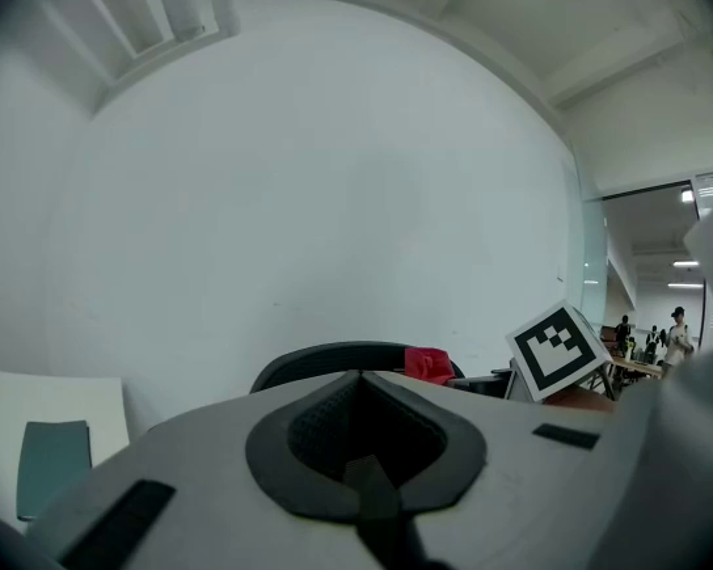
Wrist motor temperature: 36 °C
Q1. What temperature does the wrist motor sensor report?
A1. 36 °C

Q2. Can you tell me whether the red cloth seen at <429, 366> or the spot at pixel <430, 176> is closer to the camera?
A2. the red cloth seen at <429, 366>

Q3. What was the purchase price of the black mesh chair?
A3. The price of the chair cannot be determined from the photo.

Q4. please estimate depth for the spot at pixel <488, 361>
Give it in metres.
A4. 0.678 metres

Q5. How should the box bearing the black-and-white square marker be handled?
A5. Gently, keeping the marker unobstructed

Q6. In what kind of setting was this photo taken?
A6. An indoor room with white walls

